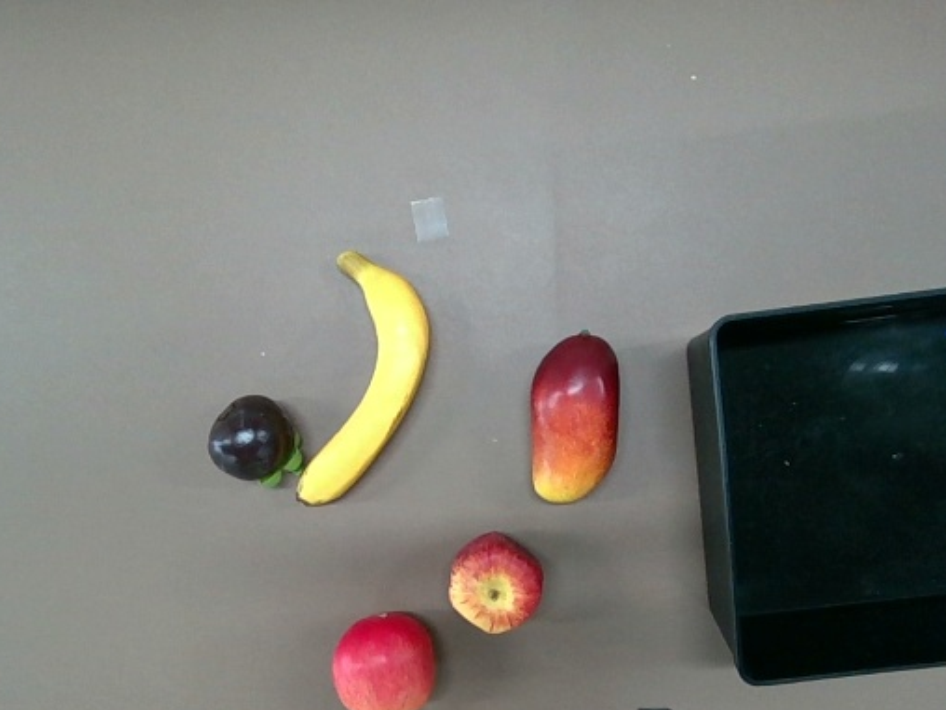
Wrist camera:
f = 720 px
The true width of the red apple @ (494, 569) is 6.6 cm.
Measured from the camera, the red apple @ (494, 569) is 51.1 cm away.
